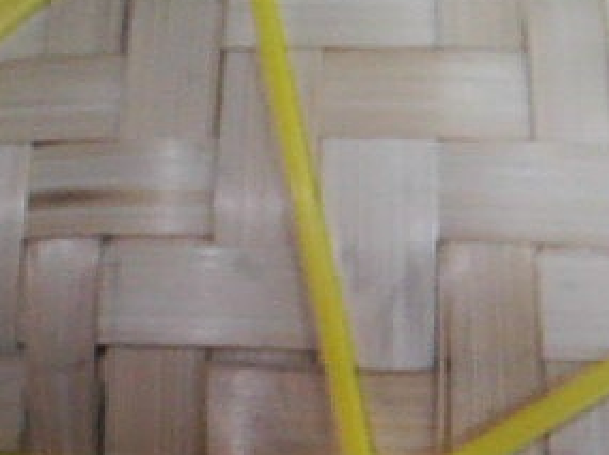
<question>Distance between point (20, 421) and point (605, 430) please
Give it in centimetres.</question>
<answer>8.8</answer>
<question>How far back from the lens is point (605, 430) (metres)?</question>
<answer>0.152</answer>
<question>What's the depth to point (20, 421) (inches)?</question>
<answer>6.3</answer>
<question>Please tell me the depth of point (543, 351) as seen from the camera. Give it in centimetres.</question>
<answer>15.2</answer>
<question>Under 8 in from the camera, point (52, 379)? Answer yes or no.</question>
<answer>yes</answer>
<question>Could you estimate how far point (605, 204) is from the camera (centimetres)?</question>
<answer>15.8</answer>
